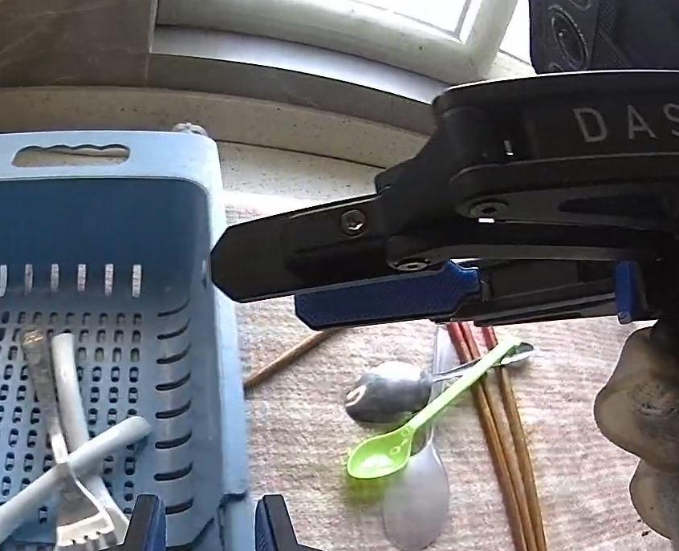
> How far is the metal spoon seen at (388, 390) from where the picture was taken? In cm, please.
~25.8 centimeters.
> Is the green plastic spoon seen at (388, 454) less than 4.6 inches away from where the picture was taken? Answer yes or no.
No.
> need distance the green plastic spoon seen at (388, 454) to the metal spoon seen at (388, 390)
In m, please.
~0.038 meters.
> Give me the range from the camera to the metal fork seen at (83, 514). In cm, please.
~16.9 centimeters.
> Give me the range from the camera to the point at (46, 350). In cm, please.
~23.3 centimeters.
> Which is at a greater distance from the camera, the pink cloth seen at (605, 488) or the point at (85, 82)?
The point at (85, 82).
